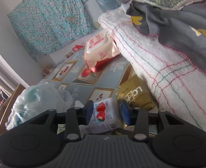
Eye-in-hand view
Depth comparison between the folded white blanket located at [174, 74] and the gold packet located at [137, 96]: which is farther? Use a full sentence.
Depth comparison of the folded white blanket located at [174, 74] and the gold packet located at [137, 96]: the farther is the gold packet.
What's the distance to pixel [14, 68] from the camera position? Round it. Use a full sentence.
Pixel [14, 68] appears at a camera distance of 133 centimetres.
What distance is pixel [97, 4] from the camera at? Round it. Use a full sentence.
From the lens, pixel [97, 4] is about 143 centimetres away.
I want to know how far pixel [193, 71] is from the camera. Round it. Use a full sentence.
The distance between the lens and pixel [193, 71] is 11 centimetres.
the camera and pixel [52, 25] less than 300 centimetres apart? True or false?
True
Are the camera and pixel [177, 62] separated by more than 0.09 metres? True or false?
True
